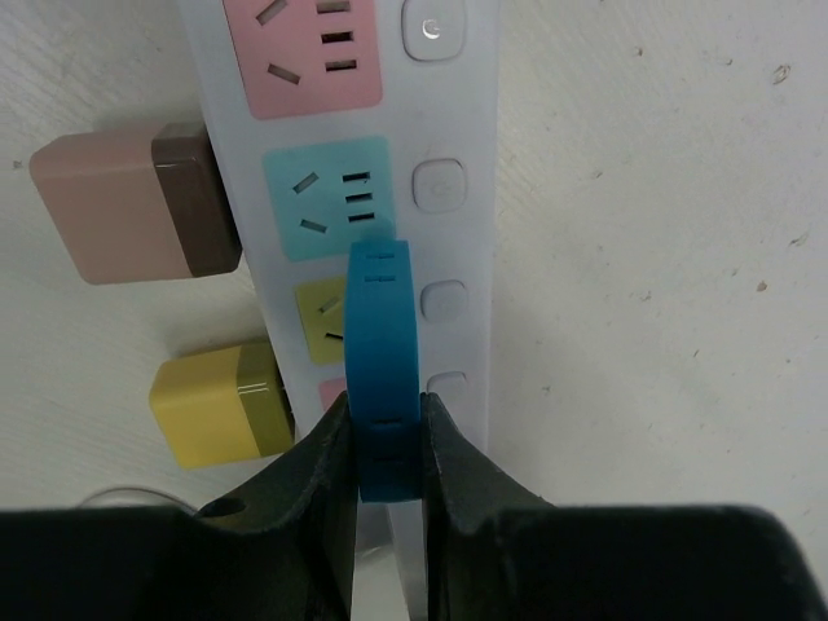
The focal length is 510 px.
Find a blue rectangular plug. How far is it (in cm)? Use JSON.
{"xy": [383, 325], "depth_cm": 11.5}
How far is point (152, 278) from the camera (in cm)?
15.2
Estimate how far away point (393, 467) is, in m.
0.126
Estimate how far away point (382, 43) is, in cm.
12.6
